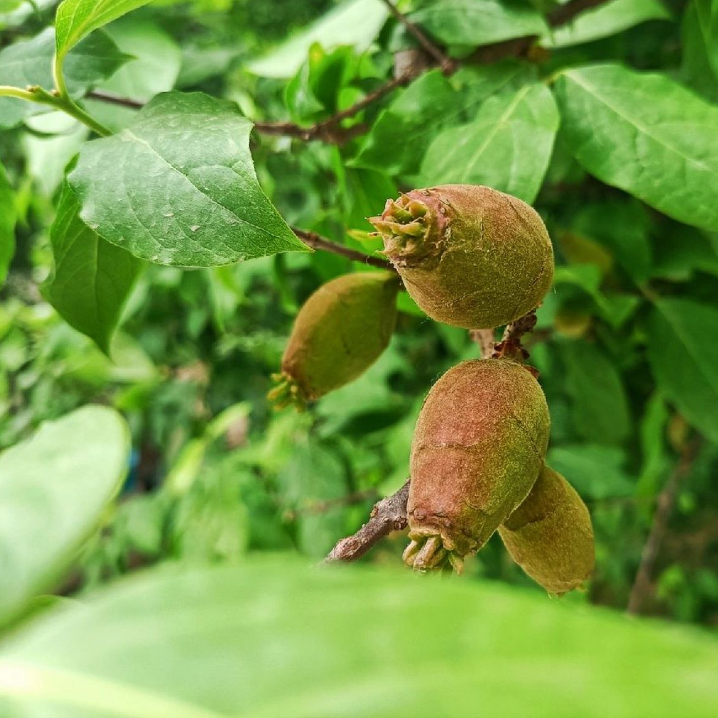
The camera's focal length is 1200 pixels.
If you measured the fuzzy brown fruit at (473,459) with a tape, what would you get along its longest side? Tell me briefly.
Looks like 3.4 cm.
More than 4 cm wide: is that true of the fuzzy brown fruit at (473,459)? Return a boolean.
false
In terms of distance to the camera, which is greater: the fruit cluster or the green leaf at (698,156)? Answer in a sentence.
The green leaf lies farther out.
What is the length of the fruit cluster at its widest or tallest, whichever is longer? Tell me briefly.
Around 6.7 cm, longest side.
Tell me how far it is between the green leaf at (698,156) and the fuzzy brown fruit at (473,459). Answer in a sentence.
The distance is about 8.4 cm.
